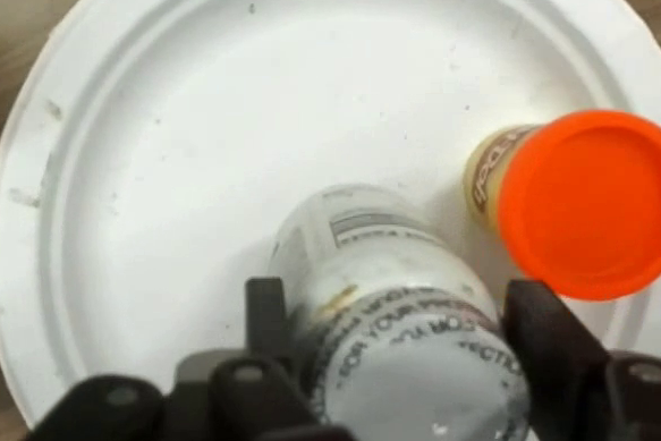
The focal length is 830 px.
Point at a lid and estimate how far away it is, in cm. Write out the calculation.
Location: (599, 187)
Edge pixels: (578, 298), (615, 111)
Apparent size = √((615 - 578)² + (298 - 111)²) = 191 px
Actual size ≈ 4.9 cm
Distance from the camera = focal length · actual size / apparent size = 830 · 4.9 / 191 = 21.3 cm
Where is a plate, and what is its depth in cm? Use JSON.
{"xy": [352, 20], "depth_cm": 25.3}
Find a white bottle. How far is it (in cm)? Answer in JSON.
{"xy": [417, 380], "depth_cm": 14.2}
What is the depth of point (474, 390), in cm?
14.3
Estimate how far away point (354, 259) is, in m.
0.160
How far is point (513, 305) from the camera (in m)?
0.162
